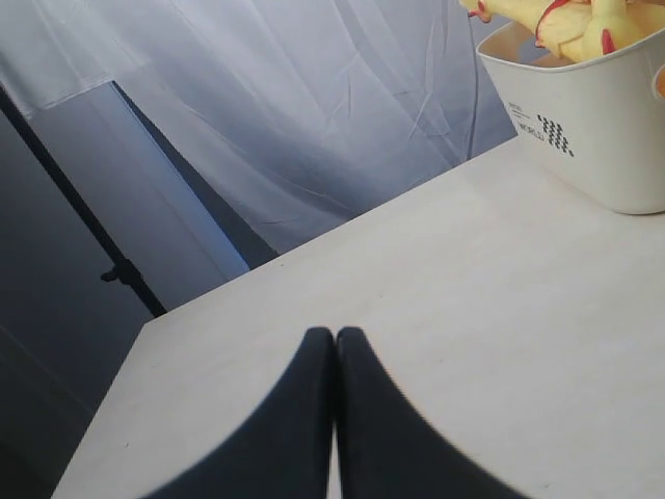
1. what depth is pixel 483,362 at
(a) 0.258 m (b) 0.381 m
b
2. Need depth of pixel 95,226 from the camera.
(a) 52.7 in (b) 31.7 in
b
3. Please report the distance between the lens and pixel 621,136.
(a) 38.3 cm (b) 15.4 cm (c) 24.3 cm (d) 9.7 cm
a
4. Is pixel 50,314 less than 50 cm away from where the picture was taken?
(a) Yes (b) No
b
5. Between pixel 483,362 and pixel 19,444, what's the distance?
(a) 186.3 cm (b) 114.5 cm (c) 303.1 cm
b
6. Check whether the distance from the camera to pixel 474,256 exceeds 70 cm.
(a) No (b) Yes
a
